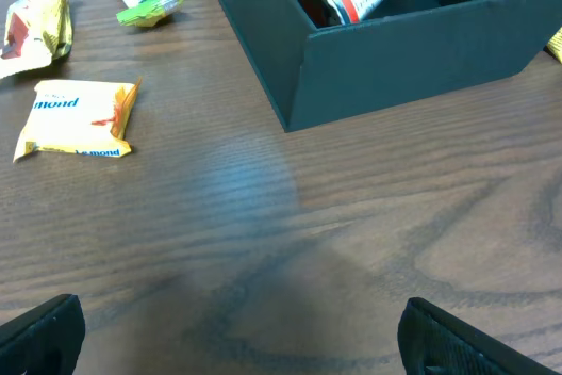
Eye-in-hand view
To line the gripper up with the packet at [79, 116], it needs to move 10.0 centimetres to the left.
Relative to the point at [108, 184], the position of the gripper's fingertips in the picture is lower.
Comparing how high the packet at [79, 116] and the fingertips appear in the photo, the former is higher.
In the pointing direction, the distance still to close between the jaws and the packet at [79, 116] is 14.4 centimetres.
